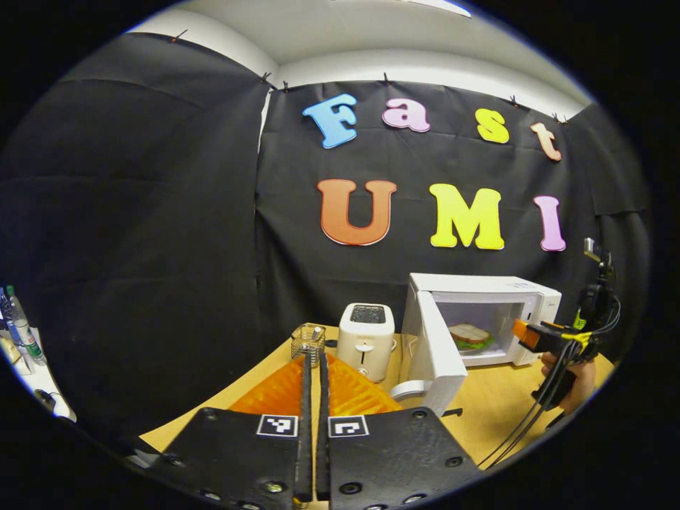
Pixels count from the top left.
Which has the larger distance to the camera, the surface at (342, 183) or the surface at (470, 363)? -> The surface at (342, 183)
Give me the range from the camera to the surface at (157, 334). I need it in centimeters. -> About 49.1 cm
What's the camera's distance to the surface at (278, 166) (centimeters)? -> About 87.8 cm
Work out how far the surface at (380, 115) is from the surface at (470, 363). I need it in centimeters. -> About 114.0 cm
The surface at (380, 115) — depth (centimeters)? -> About 86.5 cm
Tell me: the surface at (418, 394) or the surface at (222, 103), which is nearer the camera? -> The surface at (418, 394)
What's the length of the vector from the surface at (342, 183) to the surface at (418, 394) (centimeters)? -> About 86.1 cm
